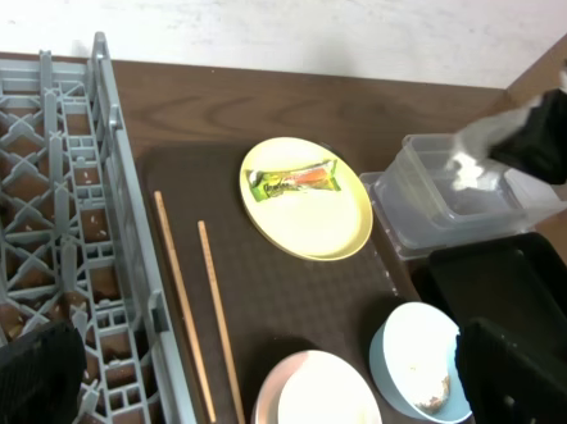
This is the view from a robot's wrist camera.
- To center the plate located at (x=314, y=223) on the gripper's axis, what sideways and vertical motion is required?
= 6.3 centimeters right, then 19.4 centimeters down
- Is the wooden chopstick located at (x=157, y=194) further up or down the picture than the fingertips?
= up
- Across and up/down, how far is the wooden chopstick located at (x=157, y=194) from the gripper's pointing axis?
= 12.0 centimeters left, then 13.2 centimeters down
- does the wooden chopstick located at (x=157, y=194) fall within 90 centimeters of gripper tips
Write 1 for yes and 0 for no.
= 1
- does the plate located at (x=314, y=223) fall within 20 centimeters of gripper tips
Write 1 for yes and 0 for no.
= 0
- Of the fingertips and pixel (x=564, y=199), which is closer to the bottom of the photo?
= the fingertips
